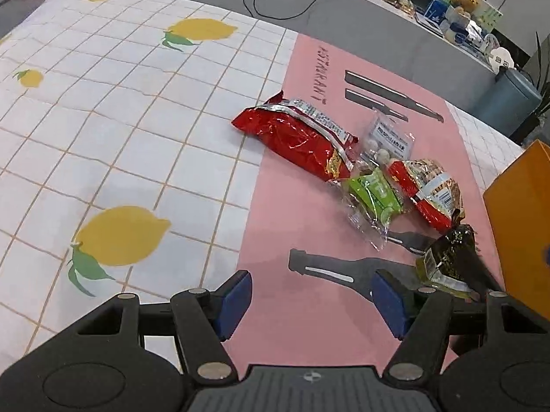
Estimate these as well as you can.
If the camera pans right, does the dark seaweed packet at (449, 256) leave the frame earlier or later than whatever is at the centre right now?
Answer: later
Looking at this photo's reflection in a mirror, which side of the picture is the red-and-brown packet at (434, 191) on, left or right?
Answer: left
